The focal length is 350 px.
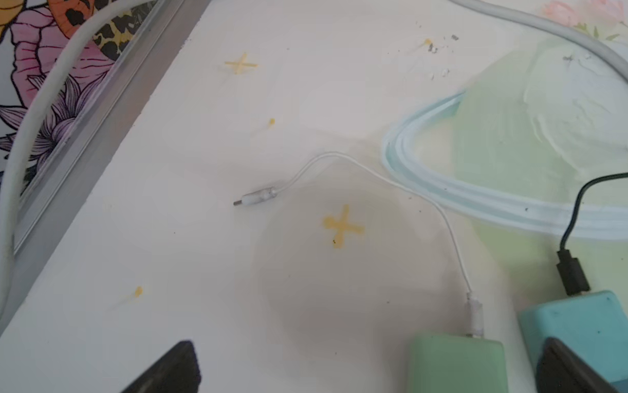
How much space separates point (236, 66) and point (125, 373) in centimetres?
18.3

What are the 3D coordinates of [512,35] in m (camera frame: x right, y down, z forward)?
(0.146, -0.111, 0.227)

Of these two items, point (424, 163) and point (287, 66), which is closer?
point (424, 163)

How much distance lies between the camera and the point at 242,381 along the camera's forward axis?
0.593 feet

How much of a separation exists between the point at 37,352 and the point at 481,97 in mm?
282

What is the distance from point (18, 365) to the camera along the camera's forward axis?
0.20 m

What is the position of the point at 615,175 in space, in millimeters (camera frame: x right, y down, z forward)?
(178, -11, 178)

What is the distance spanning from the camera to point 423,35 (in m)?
0.24

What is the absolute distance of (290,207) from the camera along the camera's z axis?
0.685ft

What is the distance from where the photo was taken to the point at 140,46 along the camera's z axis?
0.932 ft

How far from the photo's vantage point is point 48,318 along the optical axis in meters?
0.21

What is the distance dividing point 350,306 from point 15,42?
26.3 cm

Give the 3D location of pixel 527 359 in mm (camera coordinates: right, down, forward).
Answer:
(103, 74, 158)

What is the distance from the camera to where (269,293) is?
19.3 centimetres

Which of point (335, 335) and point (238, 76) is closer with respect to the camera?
point (335, 335)

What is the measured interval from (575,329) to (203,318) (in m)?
0.18

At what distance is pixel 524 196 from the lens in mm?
184

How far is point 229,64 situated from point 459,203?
18.5 centimetres

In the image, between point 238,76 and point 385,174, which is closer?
point 385,174

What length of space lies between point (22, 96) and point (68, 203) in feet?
0.27

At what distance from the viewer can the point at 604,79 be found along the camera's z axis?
201mm
